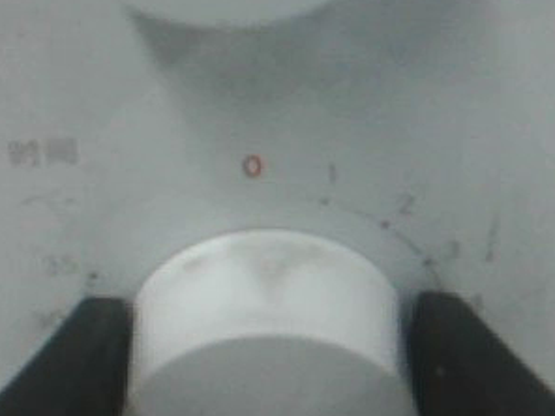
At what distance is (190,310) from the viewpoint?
0.109 meters

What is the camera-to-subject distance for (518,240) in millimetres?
118

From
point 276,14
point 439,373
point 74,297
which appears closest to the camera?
point 276,14

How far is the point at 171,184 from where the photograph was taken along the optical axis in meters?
0.112

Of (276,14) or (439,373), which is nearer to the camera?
(276,14)

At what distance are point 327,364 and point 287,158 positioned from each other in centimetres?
2.4

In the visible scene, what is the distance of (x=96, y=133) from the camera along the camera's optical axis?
108 mm

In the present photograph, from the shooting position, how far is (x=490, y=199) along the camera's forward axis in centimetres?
11.4

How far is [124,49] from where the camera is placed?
101mm

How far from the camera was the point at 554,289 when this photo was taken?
0.124 m

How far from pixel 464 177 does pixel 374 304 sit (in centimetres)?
1.9

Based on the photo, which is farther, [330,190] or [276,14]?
[330,190]

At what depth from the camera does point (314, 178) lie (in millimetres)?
112

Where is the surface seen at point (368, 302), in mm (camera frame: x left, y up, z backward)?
(-11, -11, -112)

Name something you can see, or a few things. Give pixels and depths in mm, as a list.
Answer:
- red zero (252, 165): 111 mm

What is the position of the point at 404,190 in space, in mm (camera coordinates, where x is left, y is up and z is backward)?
(-15, 2, -113)
